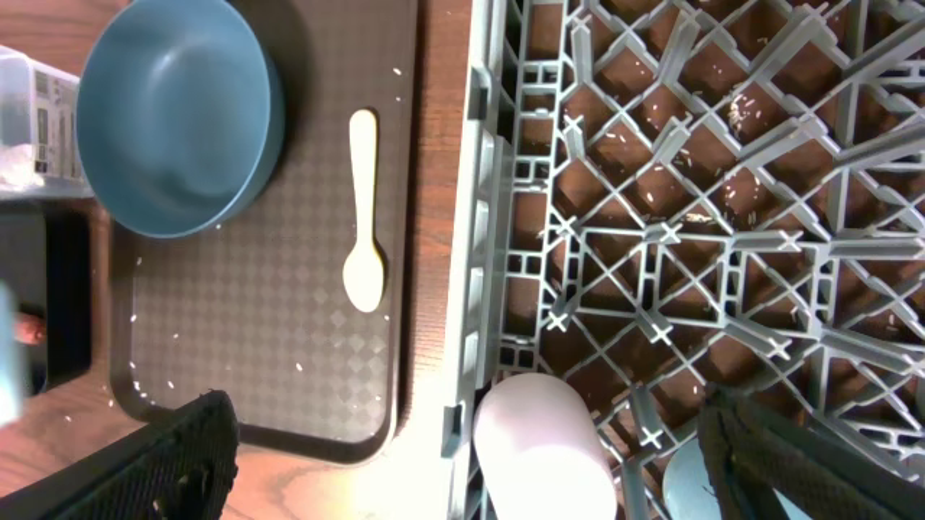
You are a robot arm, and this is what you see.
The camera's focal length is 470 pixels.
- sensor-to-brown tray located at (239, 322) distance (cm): 42
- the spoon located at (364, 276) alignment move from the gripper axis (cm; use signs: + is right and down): [-8, 10]
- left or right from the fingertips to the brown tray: left
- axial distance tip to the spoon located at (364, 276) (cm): 26
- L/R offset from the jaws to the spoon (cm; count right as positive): -8
